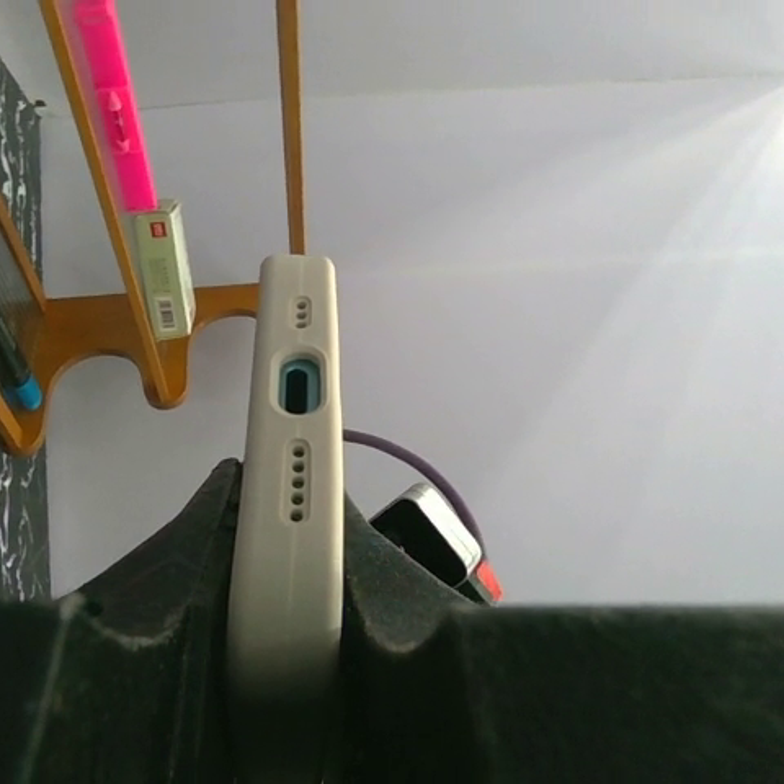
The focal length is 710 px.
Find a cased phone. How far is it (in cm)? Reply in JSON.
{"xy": [288, 547], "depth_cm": 7.6}
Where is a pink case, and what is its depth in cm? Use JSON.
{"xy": [115, 106], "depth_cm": 48.1}
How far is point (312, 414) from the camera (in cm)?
8.5
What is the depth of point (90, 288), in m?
0.840
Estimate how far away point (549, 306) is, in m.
0.834
